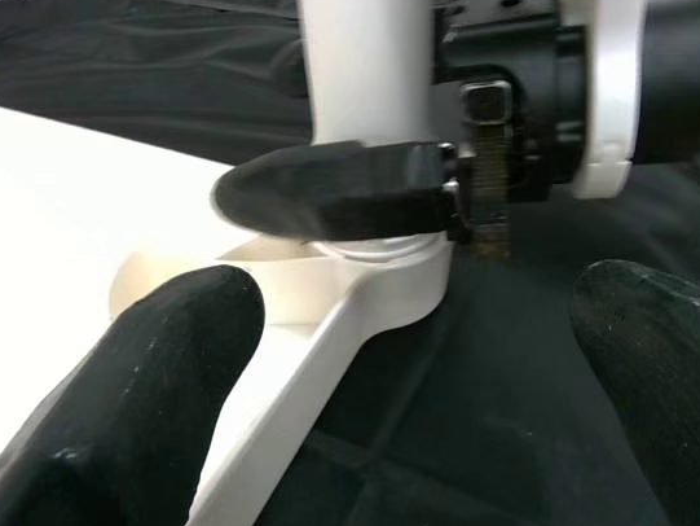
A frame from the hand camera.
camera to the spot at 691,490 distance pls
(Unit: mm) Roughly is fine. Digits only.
66

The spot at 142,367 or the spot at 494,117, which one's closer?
spot at 142,367

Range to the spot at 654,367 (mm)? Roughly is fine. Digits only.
73

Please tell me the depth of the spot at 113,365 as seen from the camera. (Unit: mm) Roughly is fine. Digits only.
65

